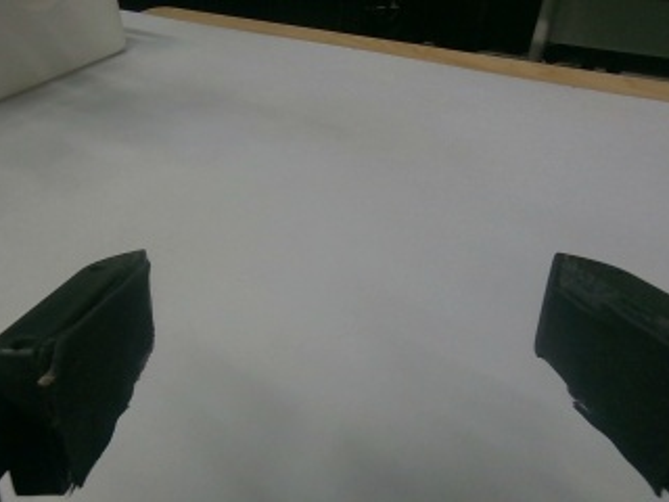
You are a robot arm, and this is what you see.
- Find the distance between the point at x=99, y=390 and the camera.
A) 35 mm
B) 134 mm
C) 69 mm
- C
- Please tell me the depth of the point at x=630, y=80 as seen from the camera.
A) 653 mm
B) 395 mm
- B
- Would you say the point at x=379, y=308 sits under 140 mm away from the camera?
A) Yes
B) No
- B
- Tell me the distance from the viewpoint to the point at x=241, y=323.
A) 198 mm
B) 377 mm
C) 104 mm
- A
